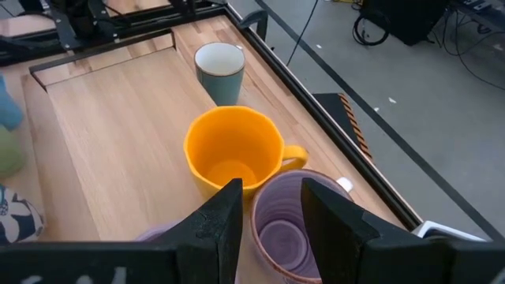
**Question:** To make the handle located at (297, 162) as far from the camera as the green mug located at (219, 57), which way would the handle located at (297, 162) need to move, toward the camera or away from the camera?
**Answer:** Away from the camera

**Question:** A scanner reads this picture one horizontal line at a time, beginning with the bottom line. Which of the lilac mug located at (281, 199) or the green mug located at (219, 57) does it reach first?
**Answer:** The lilac mug

**Question:** Would the lilac mug located at (281, 199) need a longer hook than the green mug located at (219, 57) to pull it in to the camera?
**Answer:** No

**Question:** To crop the green mug located at (219, 57) out of the photo while keeping the lilac mug located at (281, 199), which edge should you trim from: top or bottom?
**Answer:** Top

